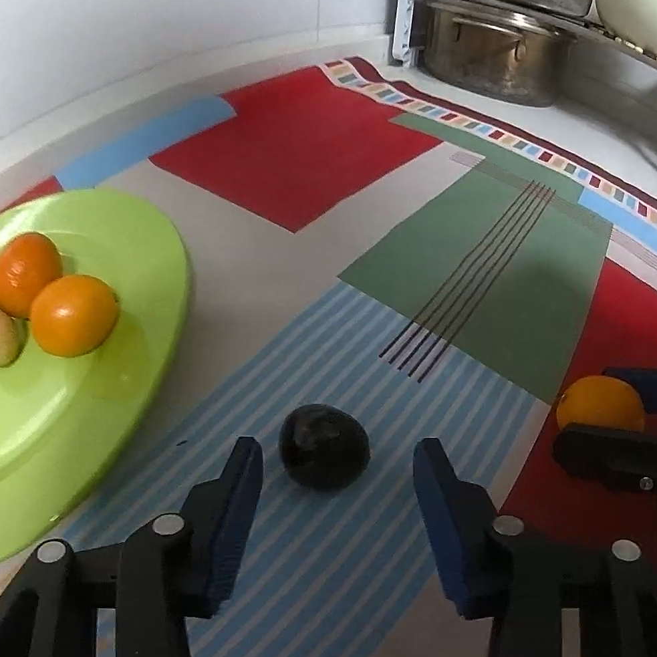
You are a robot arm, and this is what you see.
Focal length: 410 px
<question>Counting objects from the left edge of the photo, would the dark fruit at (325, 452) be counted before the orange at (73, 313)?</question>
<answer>No.</answer>
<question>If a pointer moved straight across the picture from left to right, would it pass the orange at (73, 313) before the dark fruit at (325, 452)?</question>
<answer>Yes.</answer>
